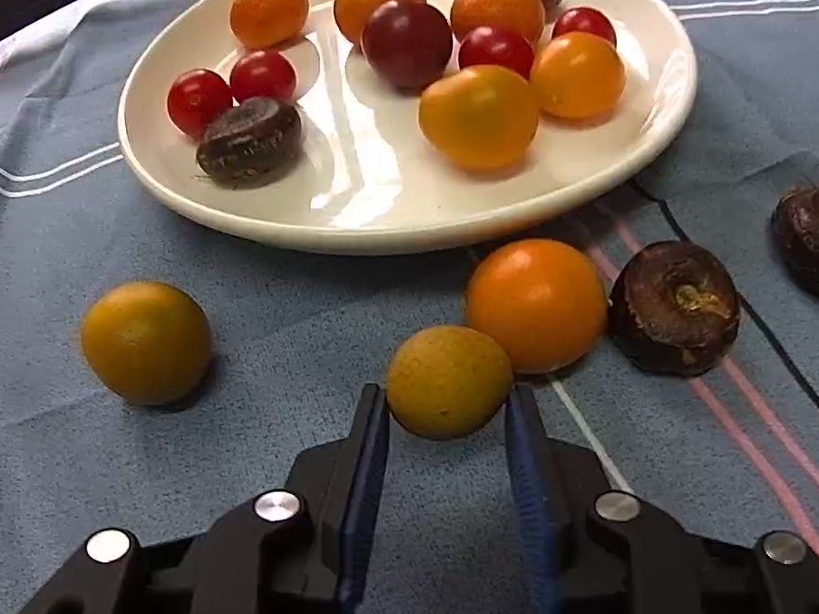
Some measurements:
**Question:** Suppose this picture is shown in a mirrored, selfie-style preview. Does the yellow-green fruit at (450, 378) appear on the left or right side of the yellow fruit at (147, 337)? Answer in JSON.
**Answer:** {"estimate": "left"}

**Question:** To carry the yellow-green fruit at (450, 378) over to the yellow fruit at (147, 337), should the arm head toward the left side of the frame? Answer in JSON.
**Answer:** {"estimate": "yes"}

